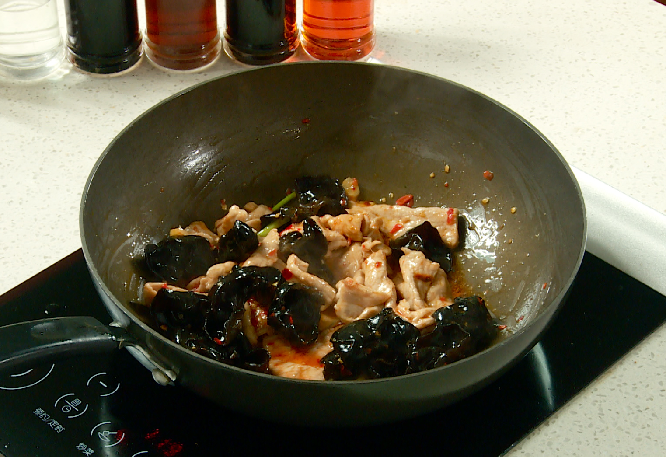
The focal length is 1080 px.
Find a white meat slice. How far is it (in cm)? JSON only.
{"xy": [411, 219], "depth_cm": 76.8}
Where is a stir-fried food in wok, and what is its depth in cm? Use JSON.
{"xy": [319, 287], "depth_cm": 70.0}
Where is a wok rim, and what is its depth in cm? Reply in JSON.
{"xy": [366, 381], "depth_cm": 54.6}
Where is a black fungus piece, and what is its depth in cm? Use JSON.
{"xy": [371, 347], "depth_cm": 60.8}
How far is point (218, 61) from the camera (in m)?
0.917
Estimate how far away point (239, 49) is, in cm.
90.1
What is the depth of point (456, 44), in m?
0.949
